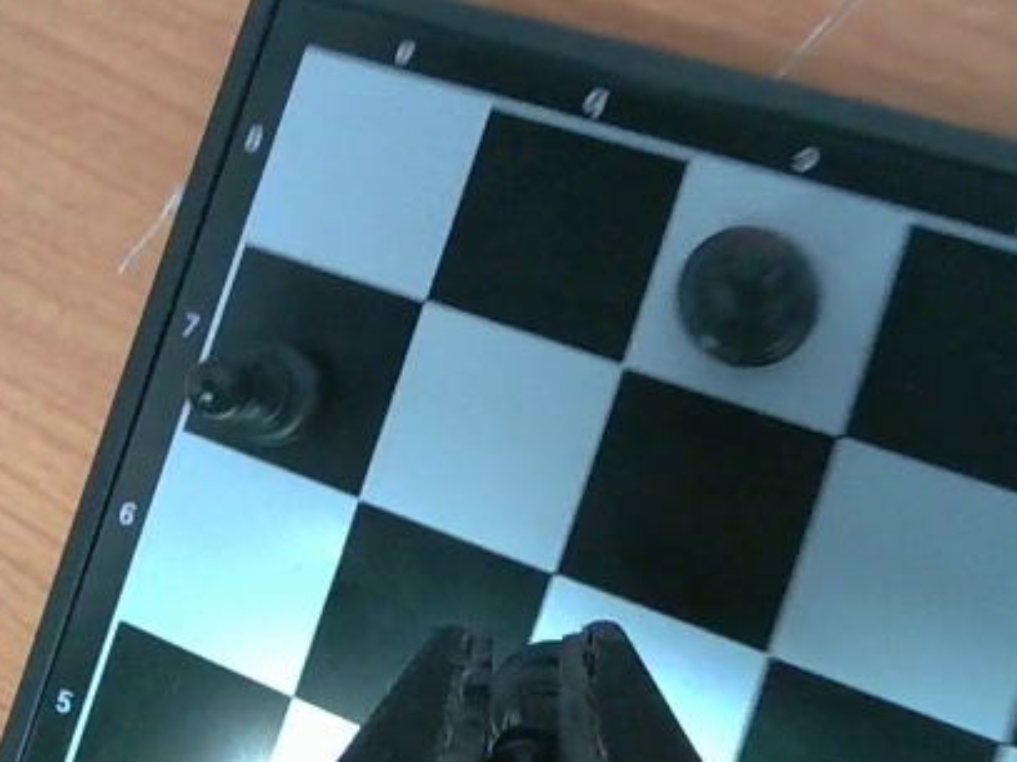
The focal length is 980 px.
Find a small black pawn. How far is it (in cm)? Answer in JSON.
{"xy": [263, 390], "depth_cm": 14.0}
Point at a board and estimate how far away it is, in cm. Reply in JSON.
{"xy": [1003, 690], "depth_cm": 12.7}
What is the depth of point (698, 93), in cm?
14.3
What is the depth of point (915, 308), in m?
0.13
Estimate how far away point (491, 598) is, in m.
0.14
